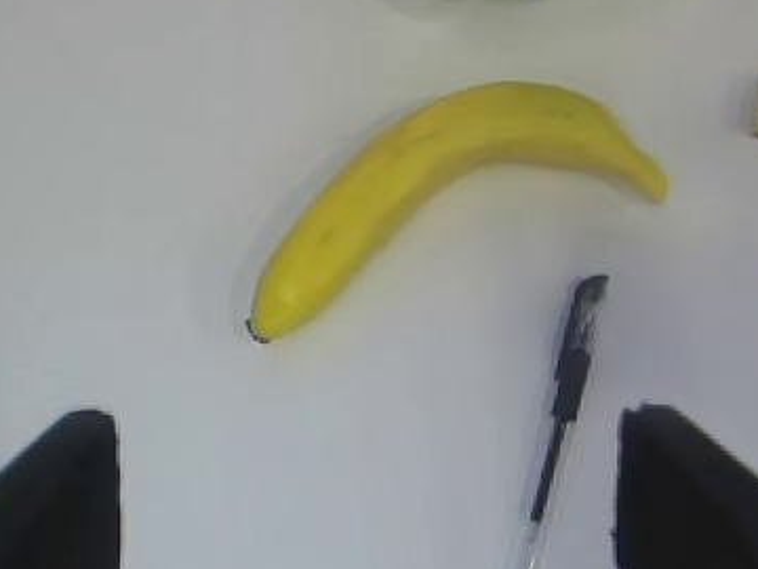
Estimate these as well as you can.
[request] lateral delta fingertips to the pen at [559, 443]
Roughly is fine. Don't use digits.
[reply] Right: eighty-three millimetres
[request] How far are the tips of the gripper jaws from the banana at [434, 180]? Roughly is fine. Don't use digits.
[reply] Three hundred forty-five millimetres
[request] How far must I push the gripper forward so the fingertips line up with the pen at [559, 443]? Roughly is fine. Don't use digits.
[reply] Two hundred seventy-one millimetres
